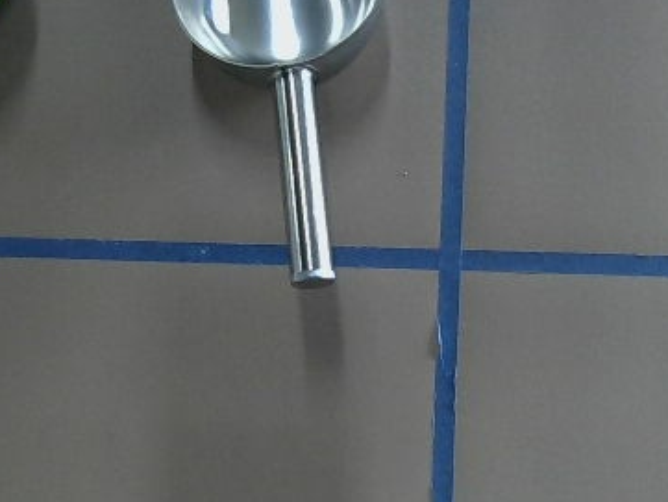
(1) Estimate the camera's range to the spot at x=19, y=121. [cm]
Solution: That's 43.7 centimeters.
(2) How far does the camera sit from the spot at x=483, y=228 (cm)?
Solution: 40.4 centimeters from the camera.
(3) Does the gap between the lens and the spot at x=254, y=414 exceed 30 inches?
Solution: No.
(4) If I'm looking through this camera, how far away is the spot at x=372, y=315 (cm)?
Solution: About 40.5 centimeters from the camera.
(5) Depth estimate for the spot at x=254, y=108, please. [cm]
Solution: 42.4 centimeters or so.
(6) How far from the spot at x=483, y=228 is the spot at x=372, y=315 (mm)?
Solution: Just about 67 millimeters.
